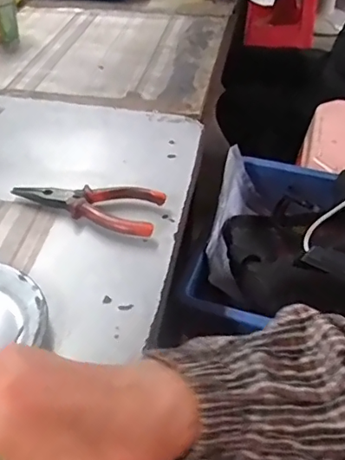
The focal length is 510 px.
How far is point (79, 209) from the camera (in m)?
0.473
